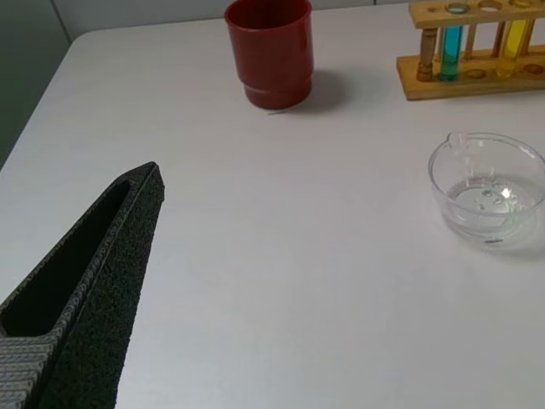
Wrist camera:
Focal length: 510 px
### How far from the camera would you say the cup at (271, 47) is in centimeters? Tell me briefly.
46.1 centimetres.

### How much distance separates the camera from the spot at (352, 227) in centimeters? Tell me briefly.
Depth: 39.6 centimetres.

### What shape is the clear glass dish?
The glass dish is round with a small spout on its rim.

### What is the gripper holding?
Nothing

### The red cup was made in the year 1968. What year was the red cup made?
1968

### Would you say the spot at (482, 2) is behind the spot at (191, 121), depth-wise, from the camera's view?
no

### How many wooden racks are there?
One

### The spot at (325, 131) or the spot at (85, 43): which one is farther away from the camera? Answer in a sentence.
The spot at (85, 43) lies farther out.

